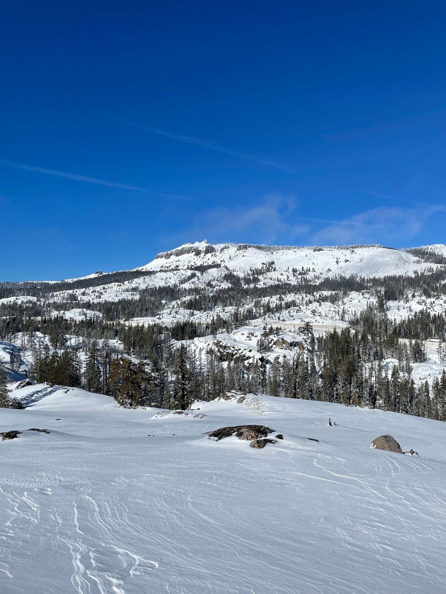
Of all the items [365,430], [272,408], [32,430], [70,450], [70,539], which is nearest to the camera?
[70,539]

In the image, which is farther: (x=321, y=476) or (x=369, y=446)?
(x=369, y=446)

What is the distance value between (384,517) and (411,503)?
5.58ft

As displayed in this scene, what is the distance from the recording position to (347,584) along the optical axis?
194 inches

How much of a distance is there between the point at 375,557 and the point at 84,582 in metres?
4.92

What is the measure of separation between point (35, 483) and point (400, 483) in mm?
10503

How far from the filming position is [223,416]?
1275 inches

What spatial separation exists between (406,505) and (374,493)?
0.88 meters

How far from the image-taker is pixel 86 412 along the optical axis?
3816cm

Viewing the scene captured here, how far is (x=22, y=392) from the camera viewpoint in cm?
5972

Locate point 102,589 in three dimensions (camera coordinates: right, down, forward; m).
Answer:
(-1.47, 3.58, 4.18)

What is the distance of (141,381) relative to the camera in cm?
5022

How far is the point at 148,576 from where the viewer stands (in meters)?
4.57

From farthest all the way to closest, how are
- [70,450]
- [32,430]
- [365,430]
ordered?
[365,430] > [32,430] > [70,450]

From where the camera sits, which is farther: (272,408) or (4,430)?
(272,408)

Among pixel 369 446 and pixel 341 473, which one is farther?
pixel 369 446

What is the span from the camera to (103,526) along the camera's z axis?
6.24 m

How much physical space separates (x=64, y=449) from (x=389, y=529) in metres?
11.0

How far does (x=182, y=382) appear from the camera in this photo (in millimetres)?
49281

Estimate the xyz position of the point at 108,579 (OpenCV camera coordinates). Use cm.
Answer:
(-149, 368, 445)

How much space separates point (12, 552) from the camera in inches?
192

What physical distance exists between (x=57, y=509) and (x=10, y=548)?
1995mm

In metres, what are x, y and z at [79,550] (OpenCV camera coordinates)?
(-2.19, 3.87, 5.21)
